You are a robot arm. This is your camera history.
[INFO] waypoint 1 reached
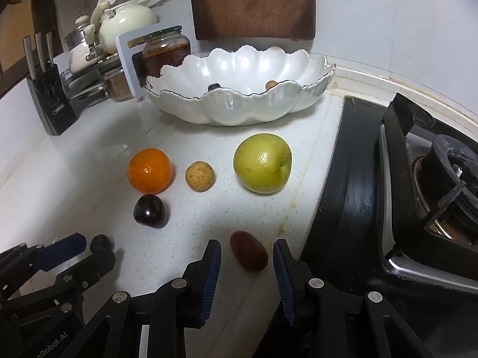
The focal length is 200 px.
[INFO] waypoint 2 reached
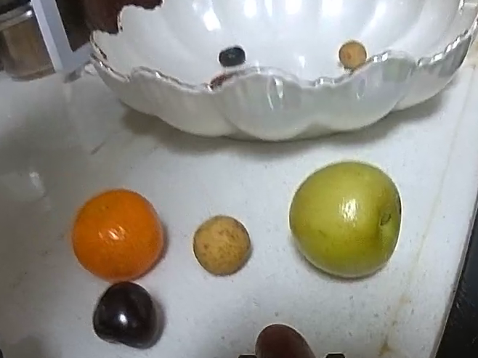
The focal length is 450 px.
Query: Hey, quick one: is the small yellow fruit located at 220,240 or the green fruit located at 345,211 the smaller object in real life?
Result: The small yellow fruit.
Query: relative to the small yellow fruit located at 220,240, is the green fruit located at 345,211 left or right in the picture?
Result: Right.
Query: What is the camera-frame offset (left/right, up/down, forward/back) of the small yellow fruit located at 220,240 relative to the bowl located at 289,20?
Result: Left: 0.030 metres, down: 0.215 metres, back: 0.200 metres.
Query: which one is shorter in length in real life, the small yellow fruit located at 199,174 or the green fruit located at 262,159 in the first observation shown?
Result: The small yellow fruit.
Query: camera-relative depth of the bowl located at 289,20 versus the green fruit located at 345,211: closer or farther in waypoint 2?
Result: Farther.
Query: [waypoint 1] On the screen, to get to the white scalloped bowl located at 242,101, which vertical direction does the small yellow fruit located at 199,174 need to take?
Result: Up.
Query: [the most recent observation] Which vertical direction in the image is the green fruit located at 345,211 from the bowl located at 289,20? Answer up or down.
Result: Down.
